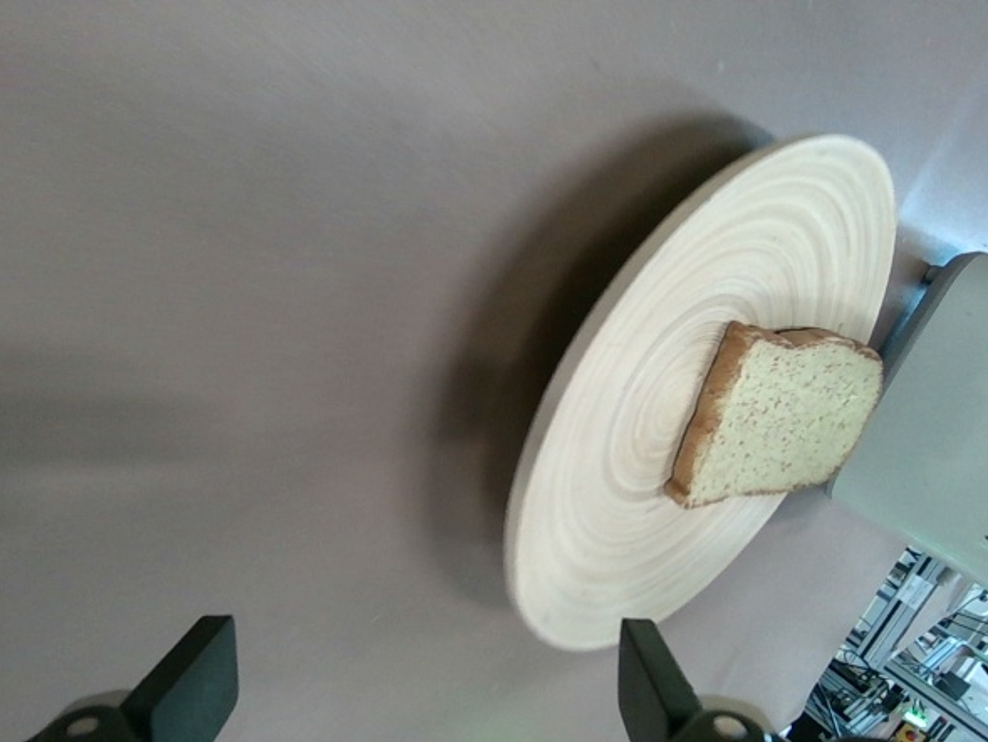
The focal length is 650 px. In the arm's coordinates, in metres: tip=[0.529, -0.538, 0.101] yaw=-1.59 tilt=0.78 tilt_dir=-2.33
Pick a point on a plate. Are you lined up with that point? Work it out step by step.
Plate: pixel (782, 242)
Going straight down, the gripper lands at: (275, 465)
Offset right in the image: about 0.259 m
Offset up in the image: about 0.033 m
Image right, in the arm's axes = (cos(yaw), sin(yaw)) = (cos(-1.59), sin(-1.59)) = (-0.019, -1.000)
Image up, in the arm's axes = (-sin(yaw), cos(yaw)) = (1.000, -0.019)
Move = offset right * image right + offset up * image up = 0.259 * (-0.019, -1.000) + 0.033 * (1.000, -0.019) = (0.028, -0.260) m
Goal = tip + move = (0.529, -0.538) + (0.028, -0.260) = (0.557, -0.798) m
Distance to move = sqrt(0.028^2 + (-0.260)^2) = 0.262 m
Lined up (within 0.02 m)? 0.262 >= 0.02, so no
